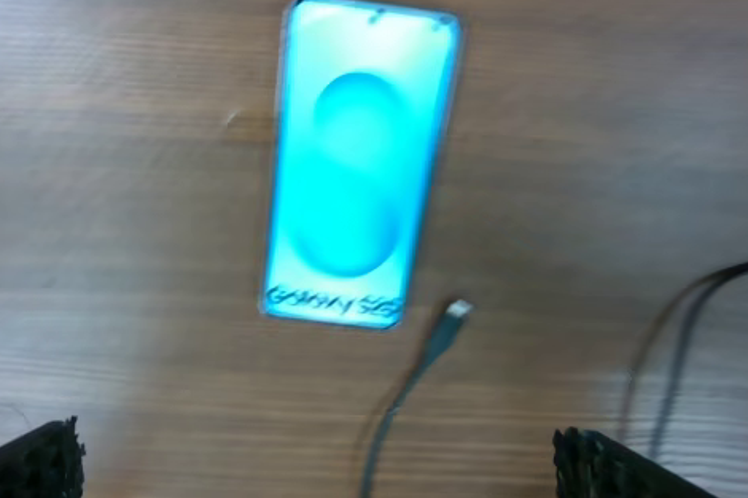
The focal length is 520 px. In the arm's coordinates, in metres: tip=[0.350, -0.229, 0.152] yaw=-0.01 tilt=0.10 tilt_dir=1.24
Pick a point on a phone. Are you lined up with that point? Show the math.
Phone: at (370, 53)
Where the gripper would land: (318, 224)
Gap right in the picture ≈ 0.020 m
Gap up in the picture ≈ 0.074 m
Picture right, in the arm's axes = (cos(yaw), sin(yaw)) = (cos(-0.01), sin(-0.01)) = (1.000, -0.010)
Picture up, in the arm's axes = (-sin(yaw), cos(yaw)) = (0.010, 1.000)
Move = gap right × picture right + gap up × picture up = 0.020 × (1.000, -0.010) + 0.074 × (0.010, 1.000) = (0.021, 0.074) m
Goal = tip + move = (0.350, -0.229) + (0.021, 0.074) = (0.371, -0.155) m
Length of the move = √(0.021² + 0.074²) = 0.077 m
Lined up (within 0.02 m)? 0.077 ≥ 0.02, so no
